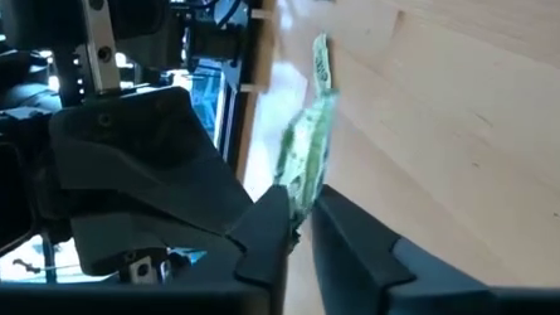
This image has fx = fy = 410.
The camera is separated from the sachet at pixel 302,173 by 4.2 inches.
The camera sees point 373,309 at a depth of 2.8 inches.
The 3D distance between the sachet at pixel 302,173 and point 107,175 comes to 3.1 inches.
The z-distance from the camera to point 251,262 is 2.6 inches.
Point 405,37 is at a depth of 10.7 inches.
The distance between the lens and point 107,175 is 5.7 inches.
Judging by eye, point 472,182 is 8.8 inches from the camera.
